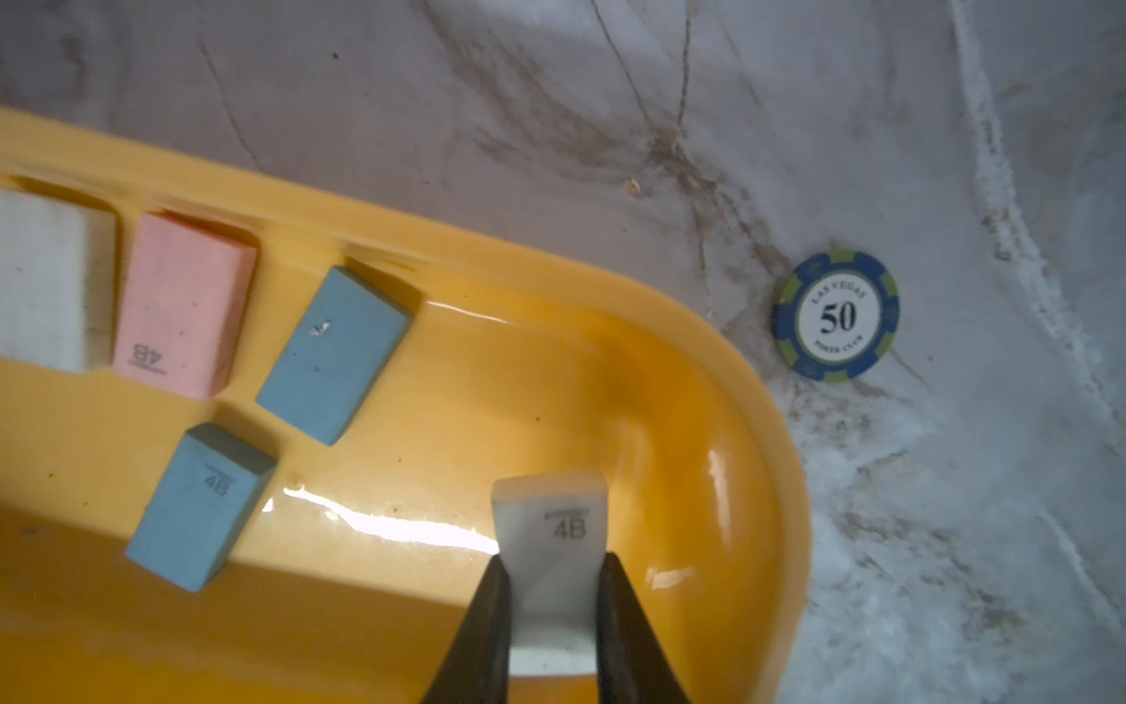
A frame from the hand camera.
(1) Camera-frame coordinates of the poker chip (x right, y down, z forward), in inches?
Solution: (3.5, -0.4, 4.9)
